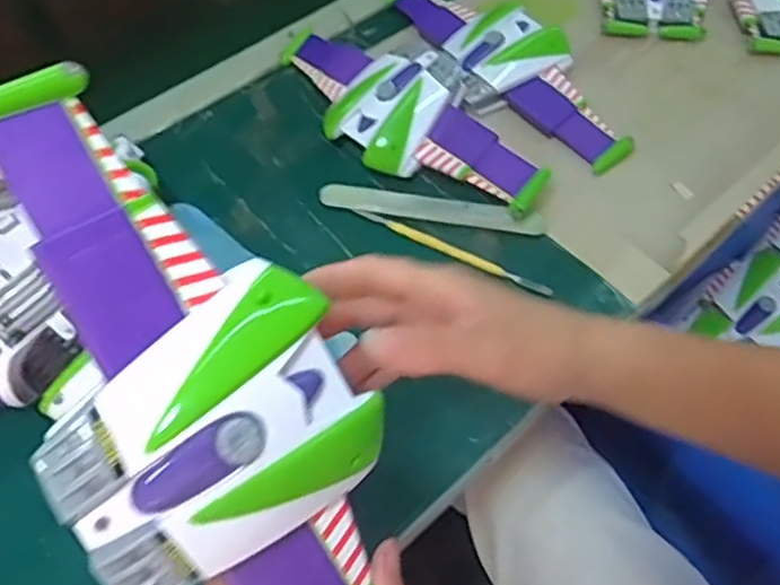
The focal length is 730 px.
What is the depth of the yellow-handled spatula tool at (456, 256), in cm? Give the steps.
Edge pixels: (357, 210), (554, 296)
Actual size across the view ≈ 15.9 cm
Size in pixels = √((554 - 357)² + (296 - 210)²) = 215 px
Distance from the camera = focal length · actual size / size in pixels = 730 · 15.9 / 215 = 54.0 cm
